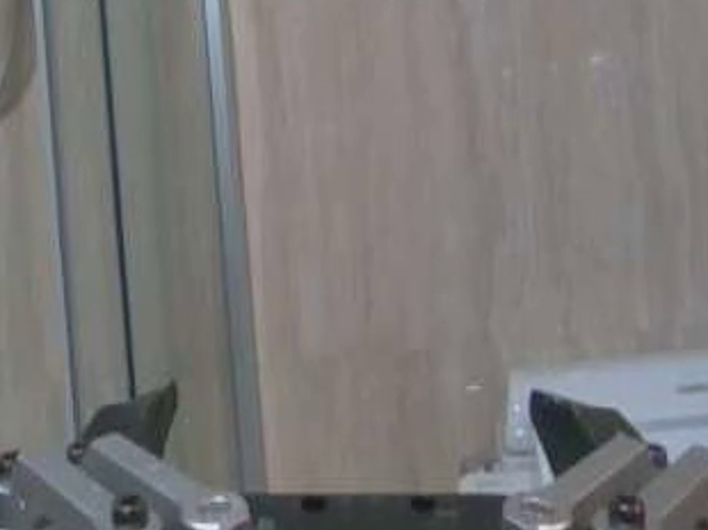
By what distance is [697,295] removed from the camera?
1.09 m

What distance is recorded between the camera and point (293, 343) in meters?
1.16

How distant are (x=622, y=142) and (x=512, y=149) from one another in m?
0.16

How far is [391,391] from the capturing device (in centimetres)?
115.5

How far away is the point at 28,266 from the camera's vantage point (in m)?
1.18

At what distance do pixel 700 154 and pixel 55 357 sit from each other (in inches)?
39.52

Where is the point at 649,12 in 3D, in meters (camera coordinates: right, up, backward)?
(0.423, 0.273, -1.058)

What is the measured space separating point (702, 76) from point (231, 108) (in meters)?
0.69

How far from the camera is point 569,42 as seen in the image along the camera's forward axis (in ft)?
3.52

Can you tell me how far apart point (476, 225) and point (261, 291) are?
337 mm

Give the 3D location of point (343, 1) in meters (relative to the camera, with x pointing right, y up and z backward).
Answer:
(-0.017, 0.298, -1.098)

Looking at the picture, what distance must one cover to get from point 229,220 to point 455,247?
1.125 ft

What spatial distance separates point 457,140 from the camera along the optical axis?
1.10m

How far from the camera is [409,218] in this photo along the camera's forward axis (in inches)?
44.23

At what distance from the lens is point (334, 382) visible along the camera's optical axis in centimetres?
116.3

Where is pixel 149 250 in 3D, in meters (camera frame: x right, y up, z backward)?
(-0.266, 0.015, -0.956)

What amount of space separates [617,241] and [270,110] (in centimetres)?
53.4

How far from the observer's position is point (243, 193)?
44.83 inches
